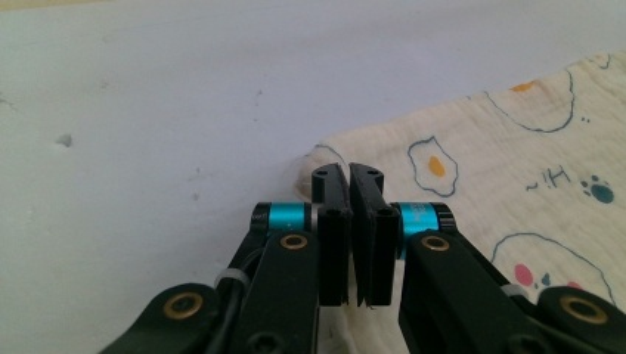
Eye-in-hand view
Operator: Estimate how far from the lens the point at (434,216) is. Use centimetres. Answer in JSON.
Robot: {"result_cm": 8.2}
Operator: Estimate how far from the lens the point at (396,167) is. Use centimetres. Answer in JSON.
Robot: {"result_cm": 14.7}
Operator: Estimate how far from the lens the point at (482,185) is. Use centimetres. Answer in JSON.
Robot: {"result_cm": 14.9}
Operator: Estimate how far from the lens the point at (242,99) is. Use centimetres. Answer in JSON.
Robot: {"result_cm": 15.4}
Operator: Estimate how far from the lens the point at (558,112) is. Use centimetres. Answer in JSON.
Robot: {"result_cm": 18.7}
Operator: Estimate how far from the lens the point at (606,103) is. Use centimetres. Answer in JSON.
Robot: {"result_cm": 20.0}
